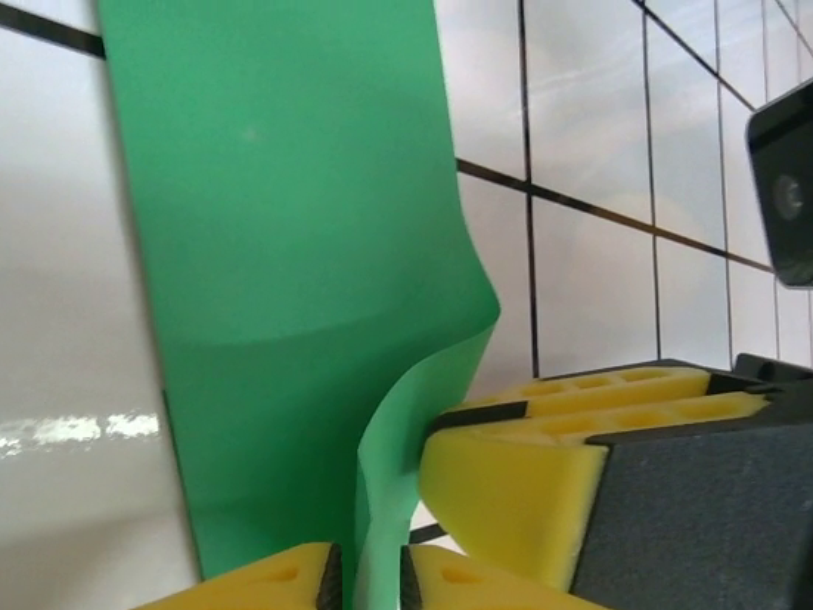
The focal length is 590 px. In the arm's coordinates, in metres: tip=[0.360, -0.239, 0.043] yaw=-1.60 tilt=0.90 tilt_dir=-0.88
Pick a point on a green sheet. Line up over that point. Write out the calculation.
Green sheet: at (325, 303)
Spot straight below the gripper: (259, 537)
Gap right in the image ~ 0.015 m
Gap up in the image ~ 0.049 m
Image right, in the arm's axes = (cos(yaw), sin(yaw)) = (cos(-1.60), sin(-1.60)) = (-0.029, -1.000)
Image up, in the arm's axes = (-sin(yaw), cos(yaw)) = (1.000, -0.029)
Move = gap right * image right + gap up * image up = 0.015 * (-0.029, -1.000) + 0.049 * (1.000, -0.029) = (0.049, -0.016) m
New position = tip + move = (0.360, -0.239) + (0.049, -0.016) = (0.409, -0.255) m
Length of the move = sqrt(0.049**2 + (-0.016)**2) = 0.052 m
Lined up to begin with (within 0.02 m)? 0.052 >= 0.02, so no
